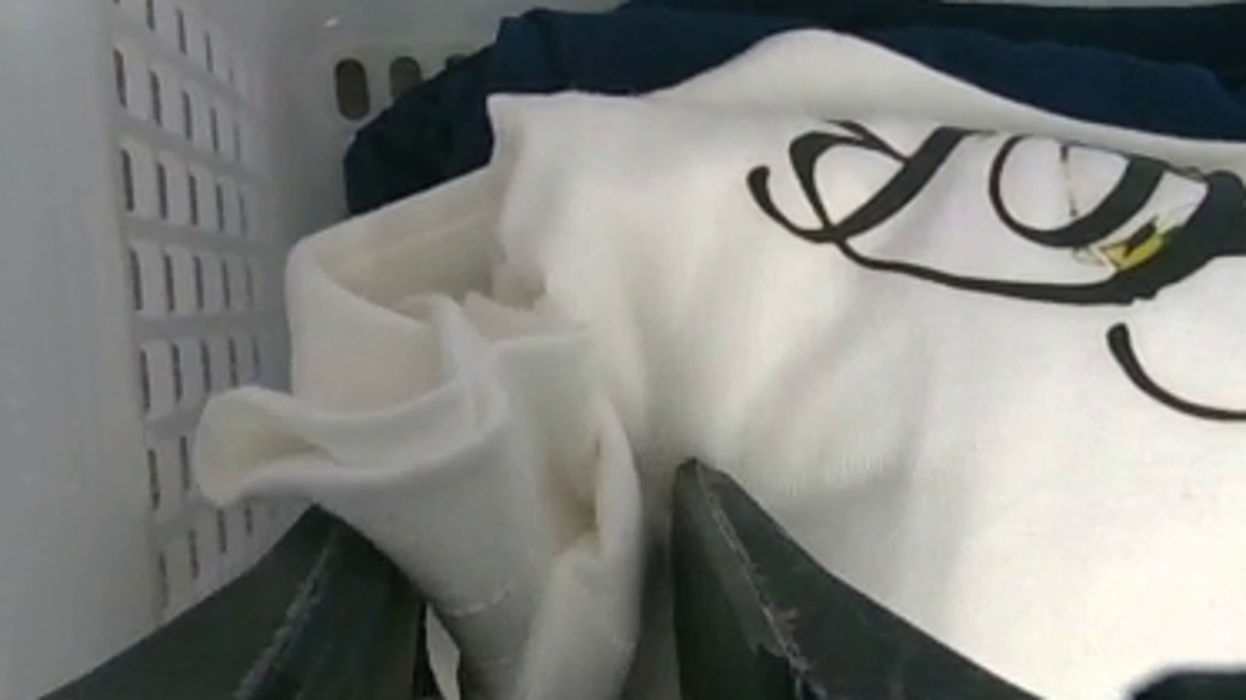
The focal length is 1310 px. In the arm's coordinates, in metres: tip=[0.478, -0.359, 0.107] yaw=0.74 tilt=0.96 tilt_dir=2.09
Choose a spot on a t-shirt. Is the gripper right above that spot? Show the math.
T-shirt: at (1124, 405)
Where the gripper would land: (546, 504)
Gap right in the picture ≈ 0.056 m
Gap up in the picture ≈ 0.011 m
Picture right, in the arm's axes = (cos(yaw), sin(yaw)) = (cos(0.74), sin(0.74)) = (0.738, 0.674)
Picture up, in the arm's axes = (-sin(yaw), cos(yaw)) = (-0.674, 0.738)
Move = gap right · picture right + gap up · picture up = 0.056 · (0.738, 0.674) + 0.011 · (-0.674, 0.738) = (0.034, 0.046) m
Goal = tip + move = (0.478, -0.359) + (0.034, 0.046) = (0.512, -0.313) m
Distance to move = √(0.034² + 0.046²) = 0.057 m
Lined up (within 0.02 m)? 0.057 ≥ 0.02, so no
